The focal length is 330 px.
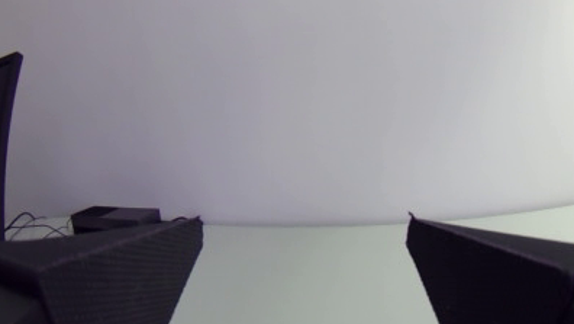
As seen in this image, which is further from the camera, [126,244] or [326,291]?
[326,291]

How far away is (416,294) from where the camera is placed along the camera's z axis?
1.433ft

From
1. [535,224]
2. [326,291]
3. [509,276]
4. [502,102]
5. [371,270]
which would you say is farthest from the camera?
[502,102]

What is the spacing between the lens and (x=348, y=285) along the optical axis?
496mm

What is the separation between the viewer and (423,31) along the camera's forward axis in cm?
69.5

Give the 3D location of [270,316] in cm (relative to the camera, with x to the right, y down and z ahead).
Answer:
(-2.5, 21.6, 42.8)

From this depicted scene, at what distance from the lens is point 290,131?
795 millimetres

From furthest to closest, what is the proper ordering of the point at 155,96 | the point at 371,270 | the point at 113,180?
the point at 113,180 > the point at 155,96 > the point at 371,270

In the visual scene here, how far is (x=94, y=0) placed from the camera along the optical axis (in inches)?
33.10

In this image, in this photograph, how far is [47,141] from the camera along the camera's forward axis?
0.961 metres

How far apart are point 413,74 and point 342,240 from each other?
416 millimetres

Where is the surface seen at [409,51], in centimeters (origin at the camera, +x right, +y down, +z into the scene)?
(28.9, -25.8, 71.1)

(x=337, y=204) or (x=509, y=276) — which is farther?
(x=337, y=204)

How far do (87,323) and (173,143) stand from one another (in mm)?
854

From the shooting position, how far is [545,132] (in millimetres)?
666

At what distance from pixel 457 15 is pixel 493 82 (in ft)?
0.617

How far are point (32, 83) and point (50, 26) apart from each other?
0.731 ft

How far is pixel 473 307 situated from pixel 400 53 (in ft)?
2.444

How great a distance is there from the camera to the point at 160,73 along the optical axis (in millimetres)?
832

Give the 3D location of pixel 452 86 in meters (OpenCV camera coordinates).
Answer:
(0.397, -0.177, 0.703)

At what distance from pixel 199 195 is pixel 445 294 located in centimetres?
83.9

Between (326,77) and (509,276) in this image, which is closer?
(509,276)

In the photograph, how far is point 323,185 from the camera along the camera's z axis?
31.55 inches
